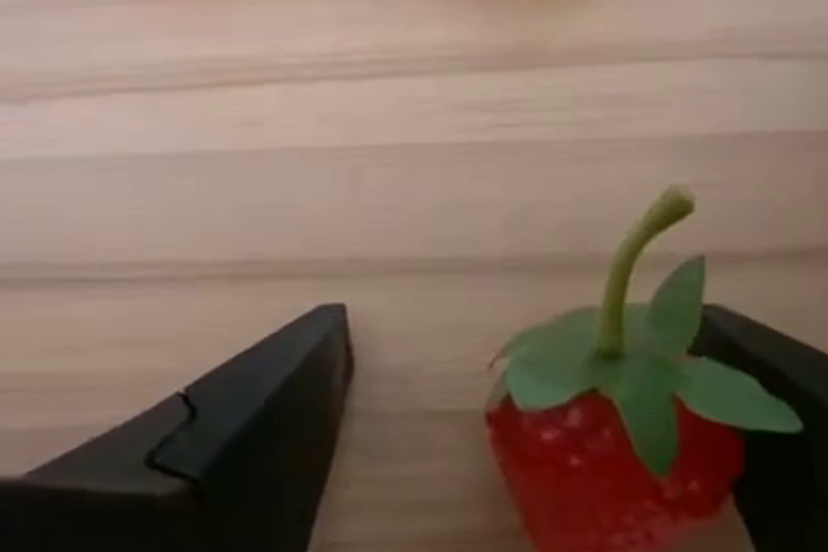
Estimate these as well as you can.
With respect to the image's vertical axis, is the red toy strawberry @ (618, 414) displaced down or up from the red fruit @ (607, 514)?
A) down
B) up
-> B)
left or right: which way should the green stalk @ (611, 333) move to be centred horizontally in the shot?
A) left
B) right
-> A)
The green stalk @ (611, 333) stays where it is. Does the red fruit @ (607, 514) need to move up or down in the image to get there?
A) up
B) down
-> A)
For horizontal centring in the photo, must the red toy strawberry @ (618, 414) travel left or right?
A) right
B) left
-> B)
